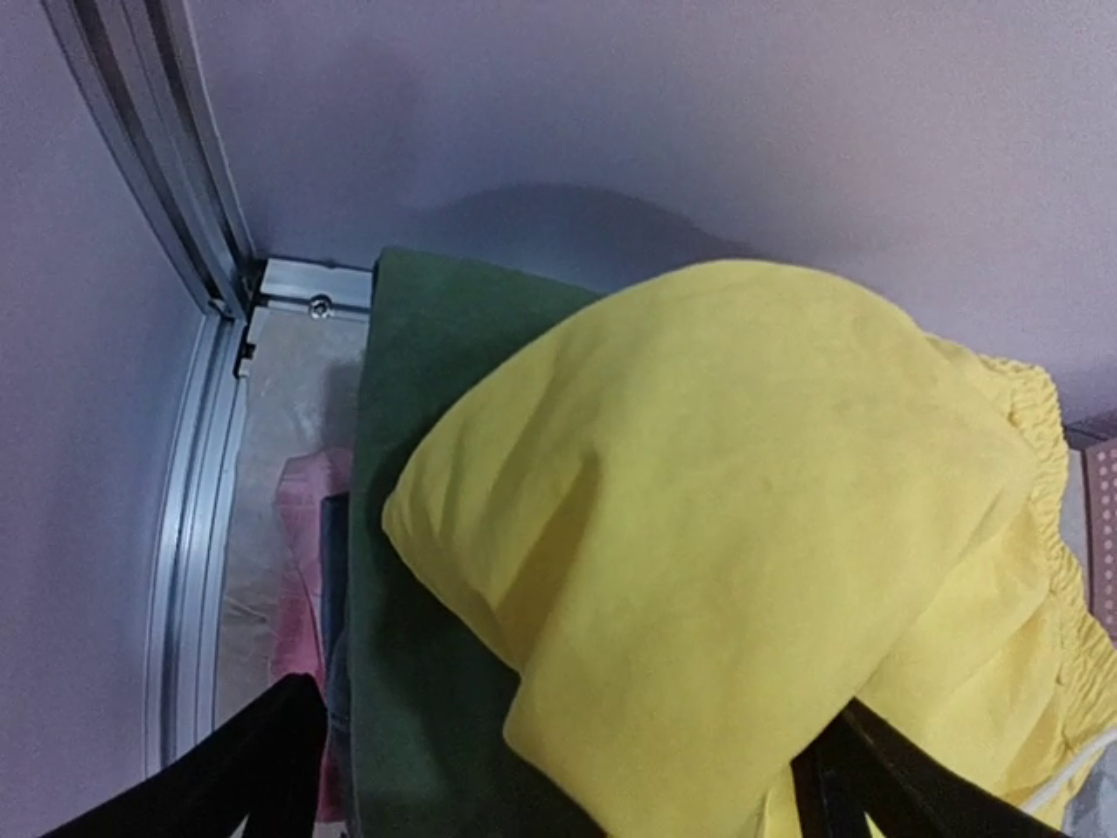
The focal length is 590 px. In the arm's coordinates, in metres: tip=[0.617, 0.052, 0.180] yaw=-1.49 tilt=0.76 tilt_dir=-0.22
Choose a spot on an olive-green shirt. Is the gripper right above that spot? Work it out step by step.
Olive-green shirt: at (418, 671)
Where the gripper would land: (556, 717)
Gap right in the image ≈ -0.020 m
Gap up in the image ≈ -0.001 m
Image right, in the arm's axes = (cos(yaw), sin(yaw)) = (cos(-1.49), sin(-1.49)) = (0.081, -0.997)
Image up, in the arm's axes = (-sin(yaw), cos(yaw)) = (0.997, 0.081)
Move = gap right × image right + gap up × image up = -0.020 × (0.081, -0.997) + (-0.001) × (0.997, 0.081) = (-0.003, 0.020) m
New position = tip + move = (0.617, 0.052) + (-0.003, 0.020) = (0.614, 0.072) m
Length of the move = √((-0.003)² + 0.020²) = 0.02022 m
Lined up (within 0.02 m)? 0.02022 ≥ 0.02, so no
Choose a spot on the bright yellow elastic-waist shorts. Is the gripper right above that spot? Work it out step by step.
Bright yellow elastic-waist shorts: at (732, 526)
Where the gripper would land: (556, 717)
Gap right in the image ≈ 0.021 m
Gap up in the image ≈ 0.032 m
Image right, in the arm's axes = (cos(yaw), sin(yaw)) = (cos(-1.49), sin(-1.49)) = (0.081, -0.997)
Image up, in the arm's axes = (-sin(yaw), cos(yaw)) = (0.997, 0.081)
Move = gap right × image right + gap up × image up = 0.021 × (0.081, -0.997) + 0.032 × (0.997, 0.081) = (0.034, -0.018) m
New position = tip + move = (0.617, 0.052) + (0.034, -0.018) = (0.651, 0.034) m
Length of the move = √(0.034² + (-0.018)²) = 0.038 m
Lined up (within 0.02 m)? 0.038 ≥ 0.02, so no
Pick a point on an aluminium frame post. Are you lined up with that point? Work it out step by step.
Aluminium frame post: at (157, 173)
Where the gripper would land: (556, 717)
Gap right in the image ≈ -0.136 m
Gap up in the image ≈ 0.165 m
Image right, in the arm's axes = (cos(yaw), sin(yaw)) = (cos(-1.49), sin(-1.49)) = (0.081, -0.997)
Image up, in the arm's axes = (-sin(yaw), cos(yaw)) = (0.997, 0.081)
Move = gap right × image right + gap up × image up = -0.136 × (0.081, -0.997) + 0.165 × (0.997, 0.081) = (0.153, 0.149) m
New position = tip + move = (0.617, 0.052) + (0.153, 0.149) = (0.770, 0.201) m
Length of the move = √(0.153² + 0.149²) = 0.214 m
Lined up (within 0.02 m)? 0.214 ≥ 0.02, so no
